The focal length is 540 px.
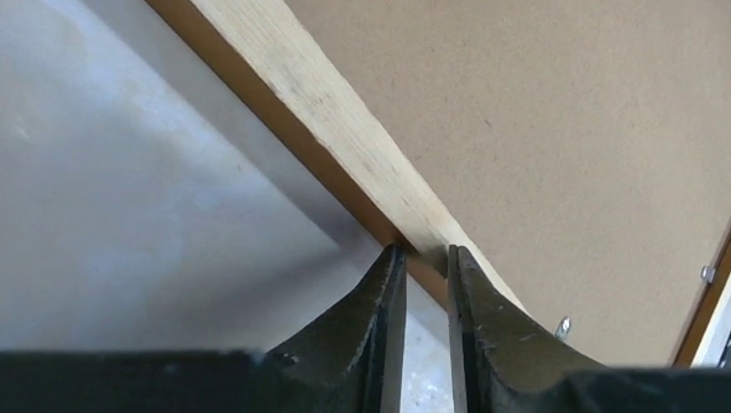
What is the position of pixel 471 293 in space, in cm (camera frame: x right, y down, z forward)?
(2.1, 1.7, 10.5)

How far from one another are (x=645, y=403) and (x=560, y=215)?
18.2 cm

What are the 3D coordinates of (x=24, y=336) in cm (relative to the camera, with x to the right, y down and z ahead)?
(-6.5, 2.5, 11.1)

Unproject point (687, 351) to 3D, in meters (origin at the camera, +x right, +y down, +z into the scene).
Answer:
(0.182, 0.083, 0.284)

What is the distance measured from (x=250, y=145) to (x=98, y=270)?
41 mm

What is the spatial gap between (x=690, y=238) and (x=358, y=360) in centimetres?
26.7

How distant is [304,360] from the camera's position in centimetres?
7.6

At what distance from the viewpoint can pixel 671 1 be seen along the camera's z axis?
22.3 centimetres

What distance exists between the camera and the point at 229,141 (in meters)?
0.127

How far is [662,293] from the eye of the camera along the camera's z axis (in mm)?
263

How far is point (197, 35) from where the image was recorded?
0.112 m

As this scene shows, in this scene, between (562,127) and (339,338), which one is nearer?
(339,338)

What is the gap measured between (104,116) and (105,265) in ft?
0.100

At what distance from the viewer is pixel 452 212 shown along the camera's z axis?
6.60 inches

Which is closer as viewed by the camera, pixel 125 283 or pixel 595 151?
pixel 125 283

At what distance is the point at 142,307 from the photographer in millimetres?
123

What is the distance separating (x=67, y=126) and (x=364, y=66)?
0.069 meters

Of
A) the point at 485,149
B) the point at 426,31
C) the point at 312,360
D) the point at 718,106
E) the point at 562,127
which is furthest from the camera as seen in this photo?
the point at 718,106

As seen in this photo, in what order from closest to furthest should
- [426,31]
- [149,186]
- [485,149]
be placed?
[149,186], [426,31], [485,149]

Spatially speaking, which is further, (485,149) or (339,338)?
(485,149)

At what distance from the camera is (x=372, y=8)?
0.454 ft

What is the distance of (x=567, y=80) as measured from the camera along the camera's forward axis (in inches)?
7.48
